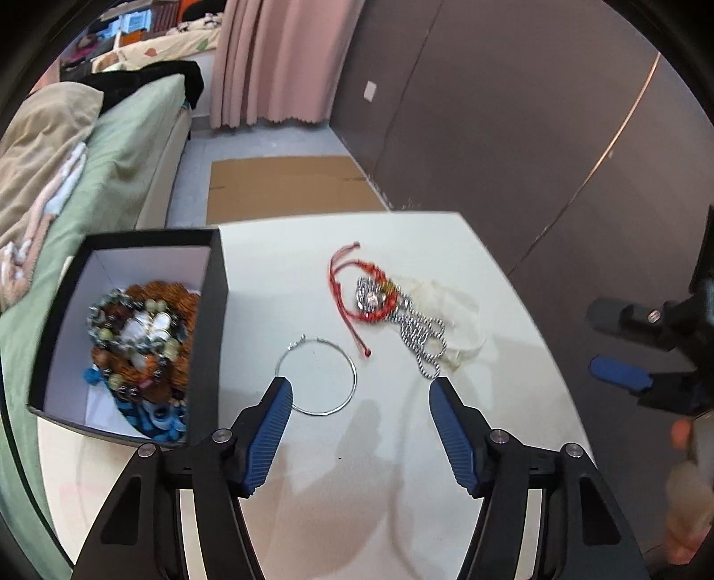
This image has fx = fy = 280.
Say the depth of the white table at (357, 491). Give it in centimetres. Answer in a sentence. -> That's 13.1 cm.
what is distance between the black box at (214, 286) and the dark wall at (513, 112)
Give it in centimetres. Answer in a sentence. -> My estimate is 72.1 cm.
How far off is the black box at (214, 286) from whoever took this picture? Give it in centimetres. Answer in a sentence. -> That's 13.6 cm.
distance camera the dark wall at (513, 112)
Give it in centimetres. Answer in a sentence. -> Its depth is about 45.4 cm.
